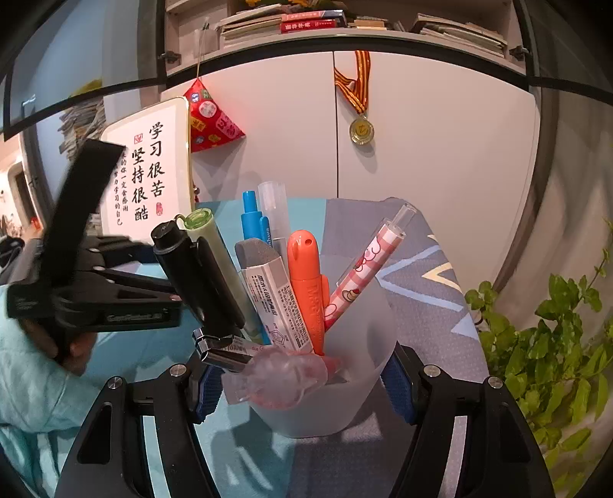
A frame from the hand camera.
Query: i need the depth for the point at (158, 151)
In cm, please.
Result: 28.4 centimeters.
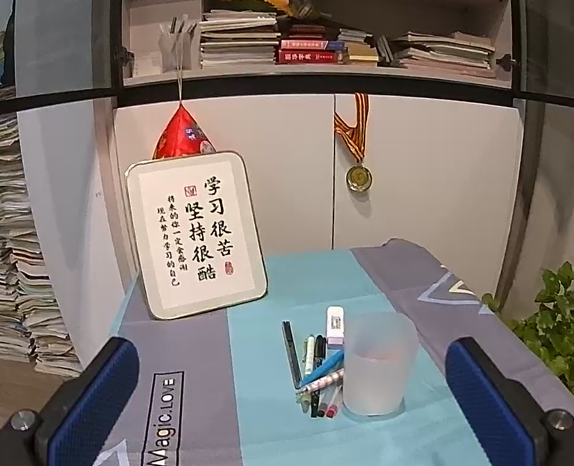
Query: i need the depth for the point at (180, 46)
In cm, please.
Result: 77.0 centimeters.
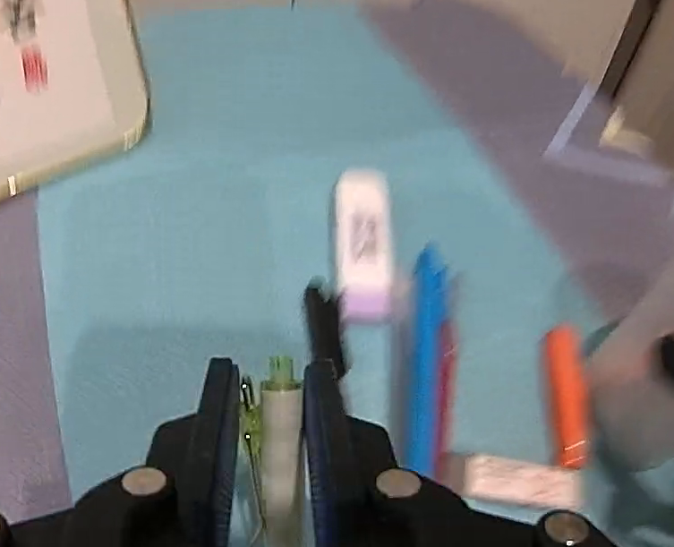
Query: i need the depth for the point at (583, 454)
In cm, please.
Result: 20.4 centimeters.
